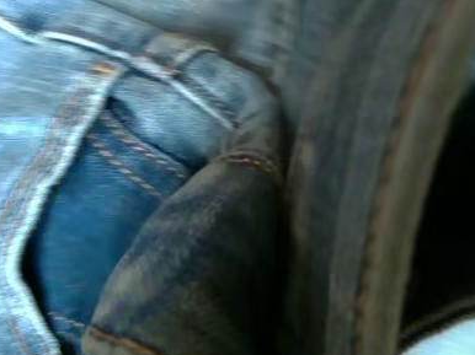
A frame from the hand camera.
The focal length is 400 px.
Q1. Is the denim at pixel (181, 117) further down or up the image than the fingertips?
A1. Up.

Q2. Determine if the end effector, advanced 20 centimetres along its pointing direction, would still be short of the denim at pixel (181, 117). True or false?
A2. False.

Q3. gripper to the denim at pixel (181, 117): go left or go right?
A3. Left.

